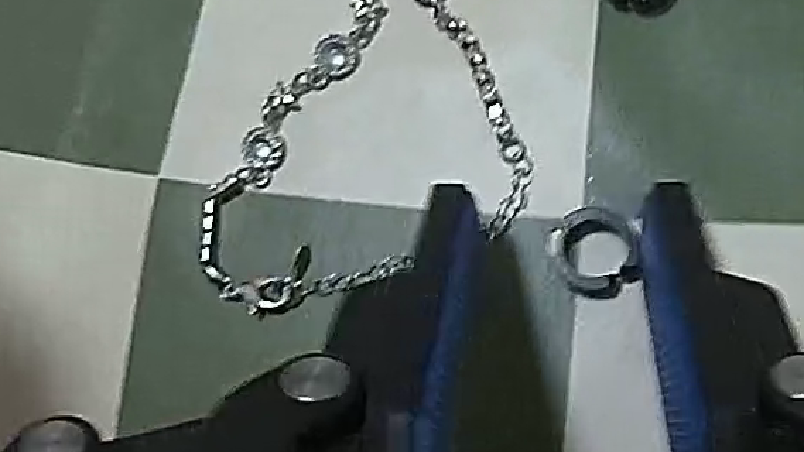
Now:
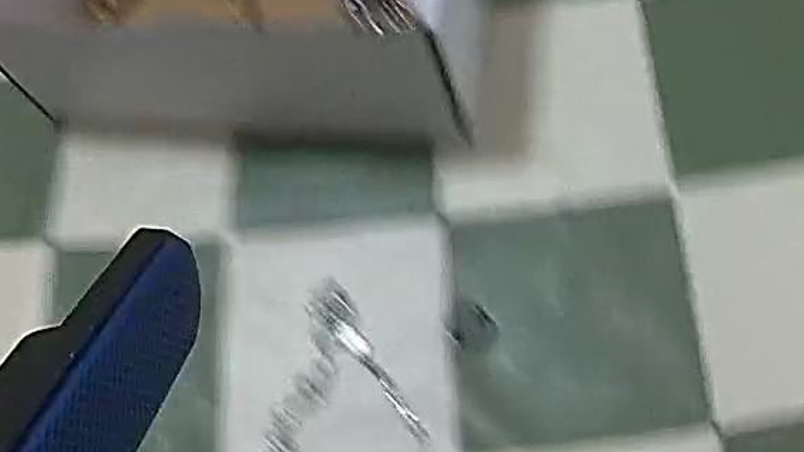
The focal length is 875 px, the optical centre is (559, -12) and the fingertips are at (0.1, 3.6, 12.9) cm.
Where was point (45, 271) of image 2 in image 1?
out of view
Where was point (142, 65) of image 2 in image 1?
out of view
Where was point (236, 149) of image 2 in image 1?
out of view
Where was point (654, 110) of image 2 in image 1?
out of view
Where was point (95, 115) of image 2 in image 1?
out of view
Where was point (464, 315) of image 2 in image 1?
out of view
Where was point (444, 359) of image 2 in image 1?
[585, 28]
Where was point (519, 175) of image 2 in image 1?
out of view
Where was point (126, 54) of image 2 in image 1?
out of view
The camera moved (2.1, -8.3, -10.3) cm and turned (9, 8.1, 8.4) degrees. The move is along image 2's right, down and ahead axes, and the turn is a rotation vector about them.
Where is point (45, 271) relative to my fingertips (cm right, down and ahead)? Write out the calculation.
Match in image 1: out of view, so can't triangulate
Depth ≈ 26.9 cm
Right of the camera ≈ -18.9 cm
Down from the camera ≈ 10.4 cm
From the fingertips = (right, down, depth) - fingertips = (-18.9, 10.4, 26.9) - (0.1, 3.6, 12.9) = (-19.0, 6.8, 14.0) cm
Would the fingertips close on that exact spot? no
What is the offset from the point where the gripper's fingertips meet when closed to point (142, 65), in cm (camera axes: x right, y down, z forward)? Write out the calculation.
Match in image 1: out of view, so can't triangulate
Depth ≈ 26.5 cm
Right of the camera ≈ -13.8 cm
Down from the camera ≈ 2.5 cm
From the fingertips = (right, down, depth) - fingertips = (-13.8, 2.5, 26.5) - (0.1, 3.6, 12.9) = (-13.9, -1.1, 13.6) cm
Would the fingertips close on that exact spot? no
